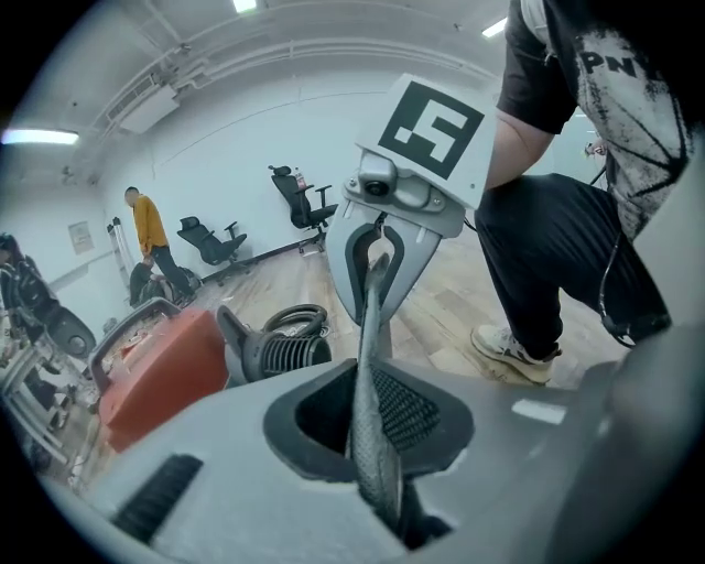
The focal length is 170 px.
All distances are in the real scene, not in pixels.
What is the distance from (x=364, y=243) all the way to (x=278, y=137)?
108.64 inches

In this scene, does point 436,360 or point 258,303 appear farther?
point 258,303

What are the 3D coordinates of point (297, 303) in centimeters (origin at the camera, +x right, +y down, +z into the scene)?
(-36.9, 14.5, 97.5)

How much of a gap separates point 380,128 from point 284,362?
0.197 m

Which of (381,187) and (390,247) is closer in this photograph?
(381,187)

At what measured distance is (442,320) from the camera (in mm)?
612

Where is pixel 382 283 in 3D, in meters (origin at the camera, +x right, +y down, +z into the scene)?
(0.022, 0.004, 0.152)

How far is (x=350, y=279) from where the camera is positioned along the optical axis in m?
0.150

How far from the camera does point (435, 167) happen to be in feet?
0.304

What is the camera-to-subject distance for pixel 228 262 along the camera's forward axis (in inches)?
87.71

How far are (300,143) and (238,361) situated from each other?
2737 millimetres

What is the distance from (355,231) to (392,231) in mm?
32

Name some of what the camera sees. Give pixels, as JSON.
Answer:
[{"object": "dust bag", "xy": [373, 331]}]

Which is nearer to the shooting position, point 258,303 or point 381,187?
point 381,187

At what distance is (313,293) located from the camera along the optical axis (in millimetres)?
1045

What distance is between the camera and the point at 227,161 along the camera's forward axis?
167.6 centimetres

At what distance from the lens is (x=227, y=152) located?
5.332 ft

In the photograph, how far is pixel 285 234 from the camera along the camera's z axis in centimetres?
233.5
